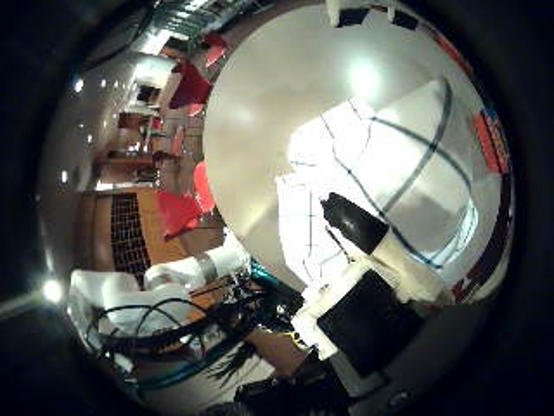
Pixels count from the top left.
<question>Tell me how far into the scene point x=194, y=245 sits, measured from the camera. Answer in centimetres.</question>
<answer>223.9 cm.</answer>
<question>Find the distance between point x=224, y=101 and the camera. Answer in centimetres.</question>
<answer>34.9 cm.</answer>
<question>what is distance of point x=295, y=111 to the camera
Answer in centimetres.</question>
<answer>22.8 cm.</answer>
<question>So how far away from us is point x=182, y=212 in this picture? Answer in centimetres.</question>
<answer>97.0 cm.</answer>
